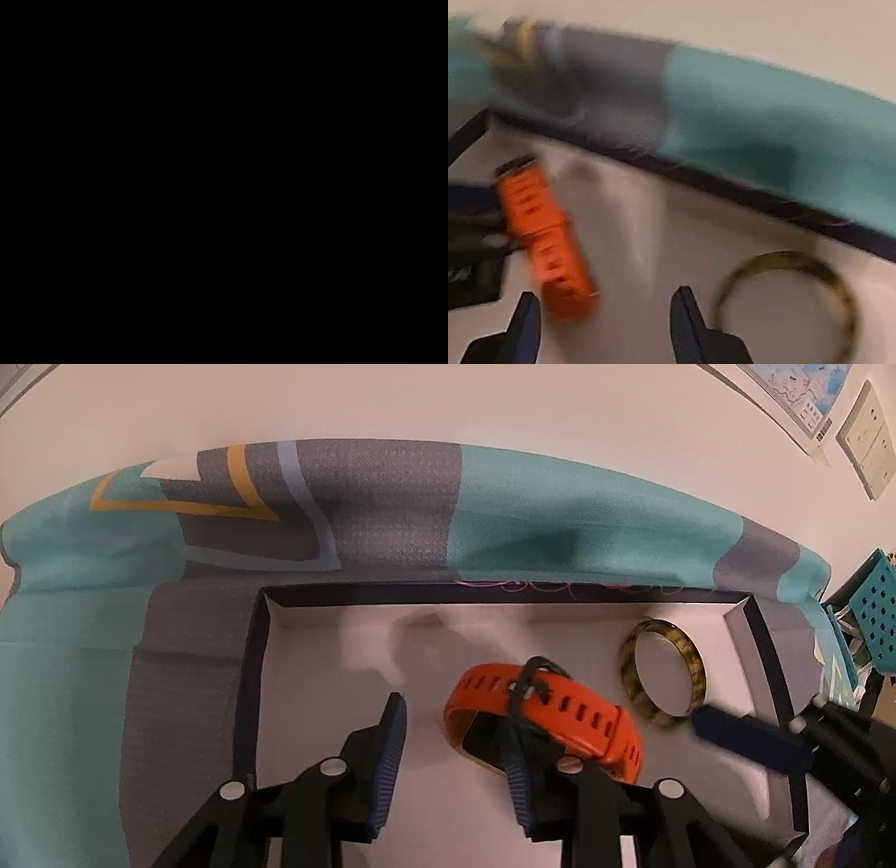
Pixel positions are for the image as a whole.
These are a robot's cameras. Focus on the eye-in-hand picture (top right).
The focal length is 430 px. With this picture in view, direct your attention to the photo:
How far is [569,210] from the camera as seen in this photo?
0.215 metres

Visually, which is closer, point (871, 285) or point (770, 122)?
point (871, 285)

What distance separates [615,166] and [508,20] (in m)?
0.165

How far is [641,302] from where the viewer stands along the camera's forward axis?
181 millimetres

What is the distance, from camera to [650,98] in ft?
0.854

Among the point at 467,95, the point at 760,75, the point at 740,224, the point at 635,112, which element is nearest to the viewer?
the point at 740,224

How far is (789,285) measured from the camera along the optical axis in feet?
0.594

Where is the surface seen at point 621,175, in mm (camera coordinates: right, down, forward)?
(-27, -3, 224)

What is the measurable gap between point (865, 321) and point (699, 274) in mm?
80

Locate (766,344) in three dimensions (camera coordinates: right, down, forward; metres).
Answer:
(0.041, 0.067, 0.165)

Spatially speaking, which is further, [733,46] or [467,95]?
[467,95]

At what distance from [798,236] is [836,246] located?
0.019 m

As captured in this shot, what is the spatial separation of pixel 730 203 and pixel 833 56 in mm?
98

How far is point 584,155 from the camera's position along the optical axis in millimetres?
230

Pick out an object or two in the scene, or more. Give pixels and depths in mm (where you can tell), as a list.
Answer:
- strap (549, 247)
- box (739, 198): 191 mm
- bangle (780, 260)

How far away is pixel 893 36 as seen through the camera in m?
0.182

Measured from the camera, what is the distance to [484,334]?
6.75 inches

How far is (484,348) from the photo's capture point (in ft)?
0.276
